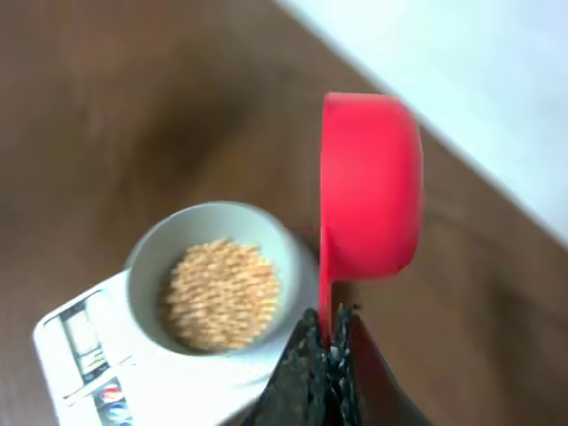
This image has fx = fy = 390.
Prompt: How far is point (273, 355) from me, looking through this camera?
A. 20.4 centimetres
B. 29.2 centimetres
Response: B

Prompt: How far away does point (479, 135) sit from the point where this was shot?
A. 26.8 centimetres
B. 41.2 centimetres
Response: B

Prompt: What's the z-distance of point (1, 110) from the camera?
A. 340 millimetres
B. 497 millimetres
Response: B

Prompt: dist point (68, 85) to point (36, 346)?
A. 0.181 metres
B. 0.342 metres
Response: B

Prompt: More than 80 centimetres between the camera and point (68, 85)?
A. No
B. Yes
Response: A

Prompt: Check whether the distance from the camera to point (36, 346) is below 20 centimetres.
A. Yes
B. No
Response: B

